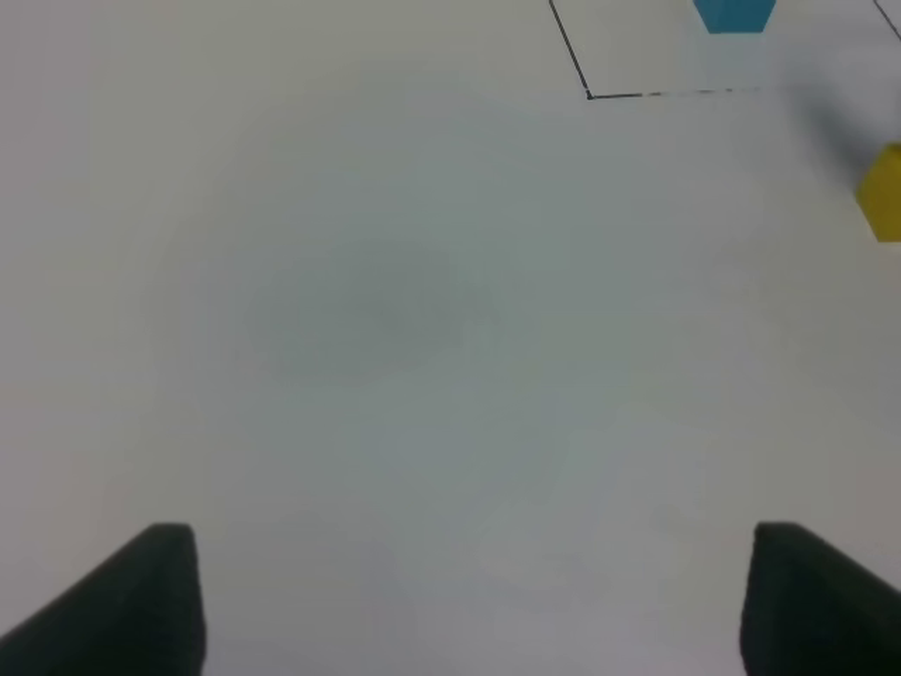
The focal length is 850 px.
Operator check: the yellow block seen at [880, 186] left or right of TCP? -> right
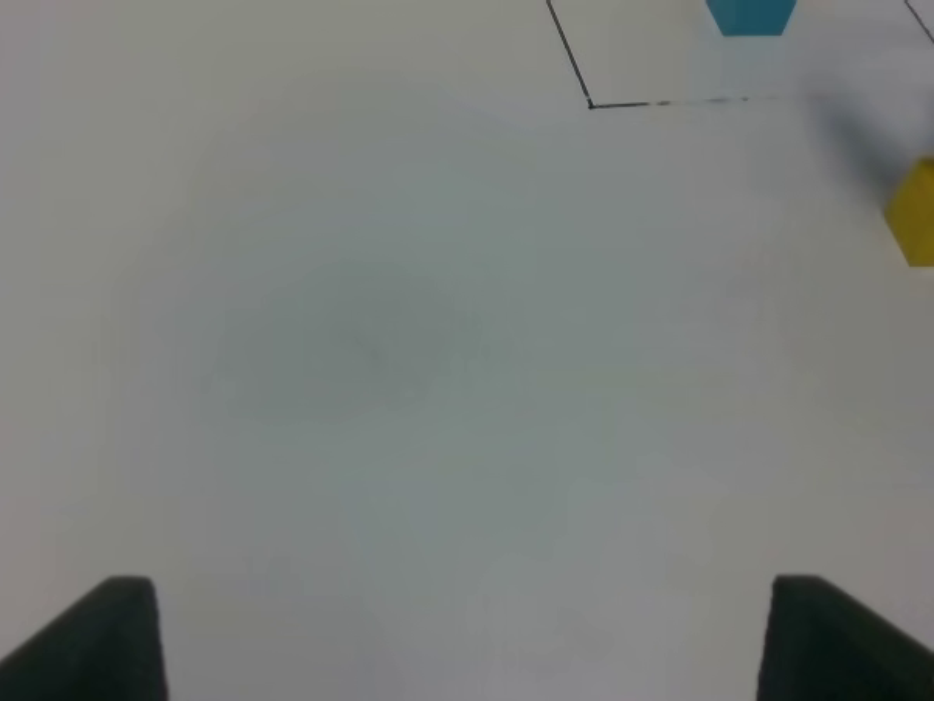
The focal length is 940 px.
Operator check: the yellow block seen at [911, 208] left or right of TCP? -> right
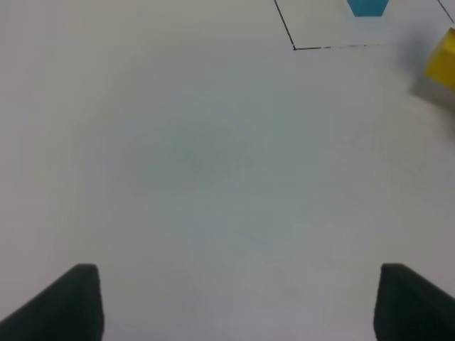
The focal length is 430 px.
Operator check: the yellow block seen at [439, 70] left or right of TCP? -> right
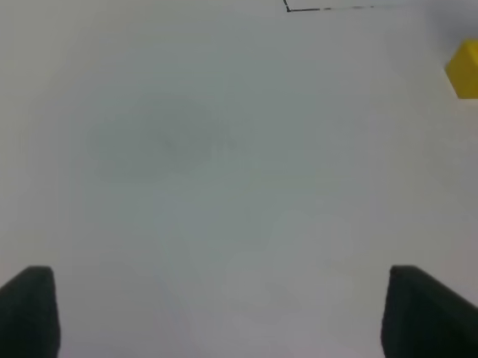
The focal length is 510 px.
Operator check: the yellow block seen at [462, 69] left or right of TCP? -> right
